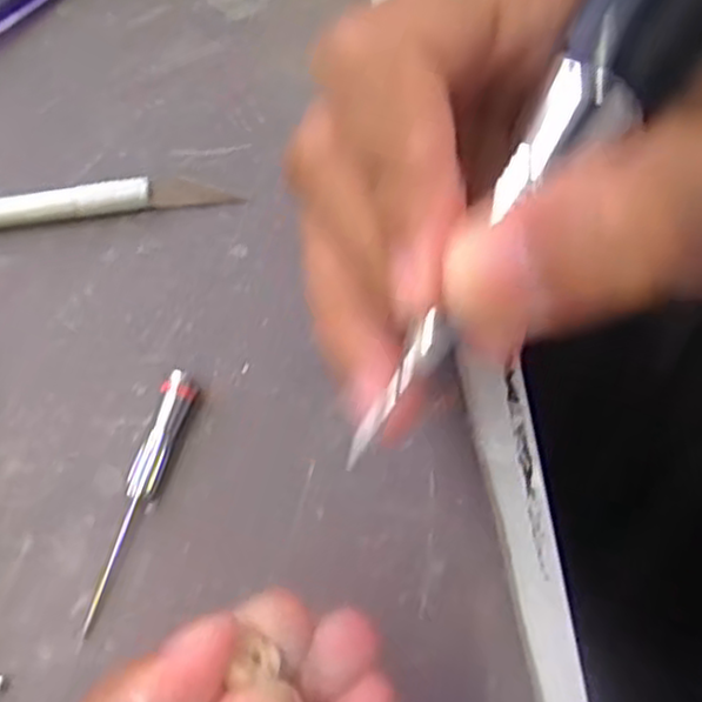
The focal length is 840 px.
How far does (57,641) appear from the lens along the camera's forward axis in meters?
0.187

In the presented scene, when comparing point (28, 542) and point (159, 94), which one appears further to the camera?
point (159, 94)

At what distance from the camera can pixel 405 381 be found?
5.53 inches

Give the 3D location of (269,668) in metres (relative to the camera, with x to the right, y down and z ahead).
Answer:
(-0.014, 0.051, 0.144)

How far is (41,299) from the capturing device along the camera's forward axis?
0.206 m

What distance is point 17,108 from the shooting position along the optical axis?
0.219m

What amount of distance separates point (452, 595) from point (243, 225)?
103 mm

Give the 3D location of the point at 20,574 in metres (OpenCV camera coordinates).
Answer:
(-0.075, 0.049, 0.189)

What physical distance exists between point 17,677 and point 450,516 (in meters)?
0.102

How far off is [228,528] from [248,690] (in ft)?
0.199

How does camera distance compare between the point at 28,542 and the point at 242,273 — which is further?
the point at 242,273

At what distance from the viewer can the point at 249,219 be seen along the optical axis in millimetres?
218

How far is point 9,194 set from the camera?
0.207 m

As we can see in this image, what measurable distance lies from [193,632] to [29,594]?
67 mm

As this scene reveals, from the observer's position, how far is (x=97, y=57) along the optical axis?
0.227 meters

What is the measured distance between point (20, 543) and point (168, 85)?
12.6cm

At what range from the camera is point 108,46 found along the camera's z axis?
22.9 centimetres

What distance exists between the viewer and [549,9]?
0.465 feet

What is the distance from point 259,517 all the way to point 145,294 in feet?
0.203

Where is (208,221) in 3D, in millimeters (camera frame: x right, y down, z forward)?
(-38, -35, 216)
